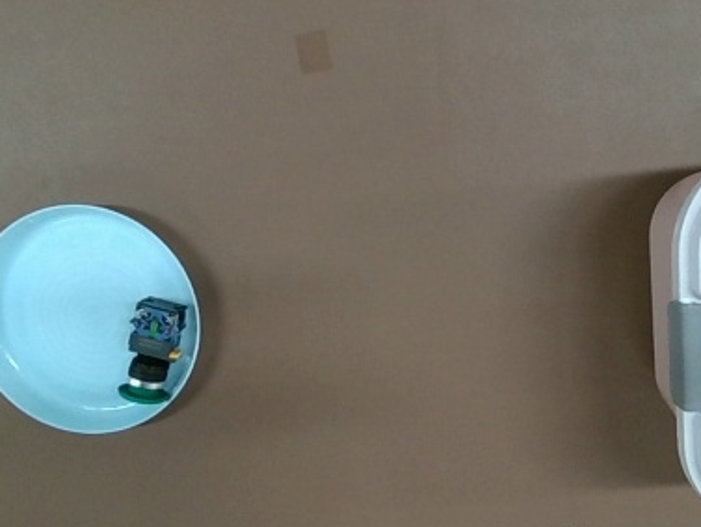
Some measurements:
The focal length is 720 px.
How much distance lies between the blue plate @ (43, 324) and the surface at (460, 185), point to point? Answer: 0.354 metres.
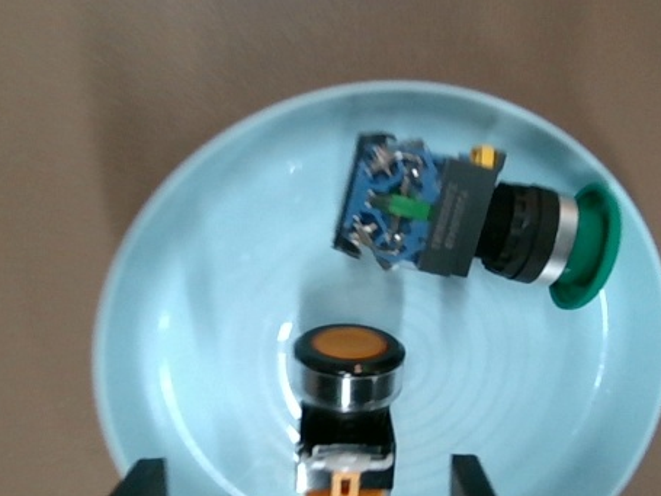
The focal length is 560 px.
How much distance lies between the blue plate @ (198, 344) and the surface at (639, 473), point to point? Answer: 0.178 metres.
